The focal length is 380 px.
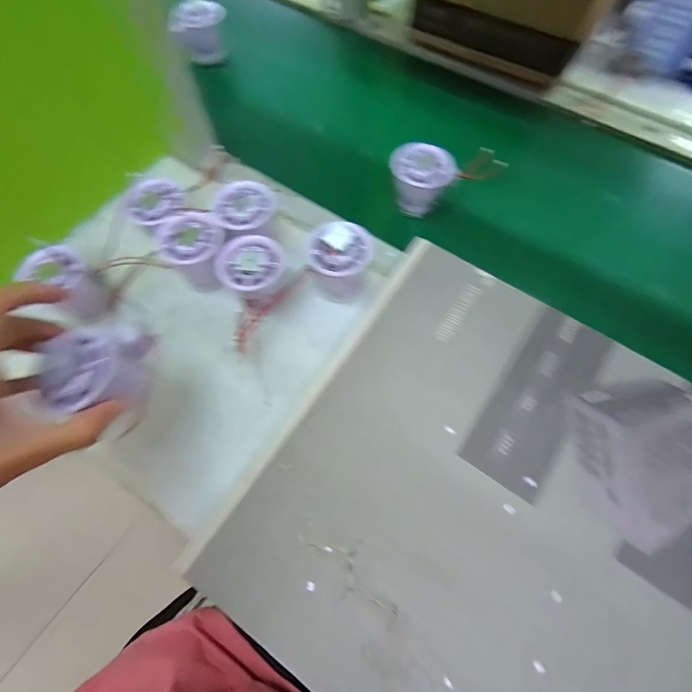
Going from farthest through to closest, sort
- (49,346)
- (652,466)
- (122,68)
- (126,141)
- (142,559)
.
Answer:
(142,559) > (126,141) > (122,68) > (652,466) > (49,346)

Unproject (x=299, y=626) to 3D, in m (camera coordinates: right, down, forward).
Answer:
(-0.034, 0.206, 0.275)

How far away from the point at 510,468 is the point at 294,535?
0.186m

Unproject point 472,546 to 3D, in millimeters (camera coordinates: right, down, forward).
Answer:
(102, 161, 302)

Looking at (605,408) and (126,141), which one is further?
(126,141)

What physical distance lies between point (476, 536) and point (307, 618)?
5.68 inches

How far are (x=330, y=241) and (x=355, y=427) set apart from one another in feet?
0.550

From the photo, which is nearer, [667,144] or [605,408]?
[605,408]

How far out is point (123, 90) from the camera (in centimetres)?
35.4

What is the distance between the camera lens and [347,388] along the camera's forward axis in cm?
34.0

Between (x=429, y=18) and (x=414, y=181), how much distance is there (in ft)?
0.991

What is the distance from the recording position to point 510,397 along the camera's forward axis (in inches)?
13.15

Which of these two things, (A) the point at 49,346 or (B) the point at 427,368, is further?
(B) the point at 427,368

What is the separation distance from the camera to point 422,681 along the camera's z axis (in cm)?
26.7

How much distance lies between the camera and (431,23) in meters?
0.515

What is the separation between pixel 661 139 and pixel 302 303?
51.1 centimetres

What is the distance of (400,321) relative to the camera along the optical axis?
35.9 centimetres

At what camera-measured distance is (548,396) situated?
333mm

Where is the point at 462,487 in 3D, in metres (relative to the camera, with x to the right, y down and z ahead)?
(0.098, 0.119, 0.316)

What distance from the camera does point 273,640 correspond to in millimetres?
271

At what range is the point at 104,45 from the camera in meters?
0.312

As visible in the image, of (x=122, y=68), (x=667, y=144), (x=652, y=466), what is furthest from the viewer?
(x=667, y=144)

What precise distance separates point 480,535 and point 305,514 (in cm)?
14.3
